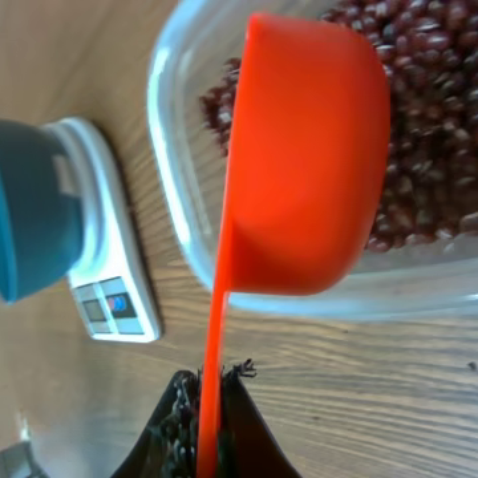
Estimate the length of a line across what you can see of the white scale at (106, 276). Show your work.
Actual span ≈ 21.1 cm
Edges: (65, 120), (124, 340)
Span in pixels = √((124 − 65)² + (340 − 120)²) = 228 px
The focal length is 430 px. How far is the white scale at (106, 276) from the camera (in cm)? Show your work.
Depth = focal length × actual span / span in pixels = 430 × 21.1 / 228 = 39.8 cm
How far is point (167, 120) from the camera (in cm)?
17.9
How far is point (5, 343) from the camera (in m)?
1.054
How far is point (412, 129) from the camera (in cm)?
14.0
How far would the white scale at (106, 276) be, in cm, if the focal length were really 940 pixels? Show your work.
Depth = focal length × actual span / span in pixels = 940 × 21.1 / 228 = 87.0 cm
